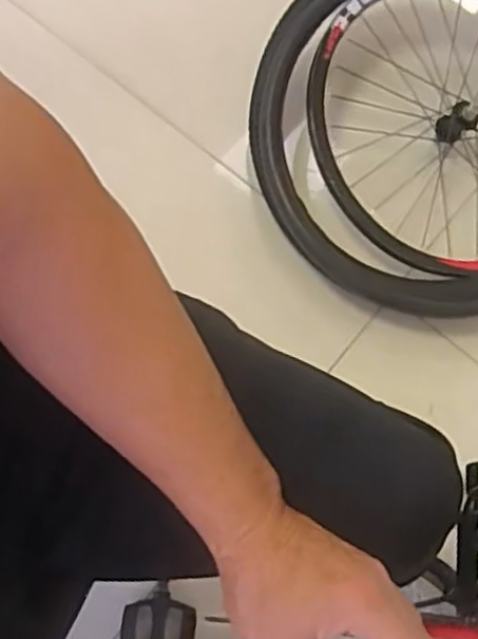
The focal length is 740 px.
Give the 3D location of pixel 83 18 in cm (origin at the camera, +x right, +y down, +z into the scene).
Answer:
(-24.4, -48.0, 126.3)

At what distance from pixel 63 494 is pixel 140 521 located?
5.8 cm

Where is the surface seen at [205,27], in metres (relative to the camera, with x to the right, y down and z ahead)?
(-0.051, -0.490, 1.310)

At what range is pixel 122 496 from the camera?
1.660ft

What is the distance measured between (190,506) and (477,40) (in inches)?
41.79

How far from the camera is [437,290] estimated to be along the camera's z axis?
1.065m

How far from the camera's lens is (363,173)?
1.083 m

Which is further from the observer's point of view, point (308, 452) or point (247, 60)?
point (247, 60)

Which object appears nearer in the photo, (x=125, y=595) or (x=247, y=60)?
(x=125, y=595)

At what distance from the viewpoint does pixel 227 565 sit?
412mm

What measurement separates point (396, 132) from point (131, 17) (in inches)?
19.49

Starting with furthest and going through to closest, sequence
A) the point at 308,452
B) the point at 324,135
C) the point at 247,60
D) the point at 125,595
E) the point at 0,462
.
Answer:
the point at 247,60 > the point at 324,135 > the point at 125,595 > the point at 308,452 > the point at 0,462

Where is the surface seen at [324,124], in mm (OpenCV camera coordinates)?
(128, -280, 1091)

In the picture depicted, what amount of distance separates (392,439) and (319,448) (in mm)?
54

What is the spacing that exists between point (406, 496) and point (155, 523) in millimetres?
181

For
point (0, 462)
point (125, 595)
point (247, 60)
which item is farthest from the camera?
point (247, 60)

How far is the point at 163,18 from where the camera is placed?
4.256 feet

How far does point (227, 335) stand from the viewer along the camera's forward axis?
53.6cm

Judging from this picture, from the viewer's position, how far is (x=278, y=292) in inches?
43.84

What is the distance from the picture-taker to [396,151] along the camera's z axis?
3.647 ft

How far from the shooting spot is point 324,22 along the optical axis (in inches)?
42.93

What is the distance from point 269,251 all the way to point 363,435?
24.56 inches
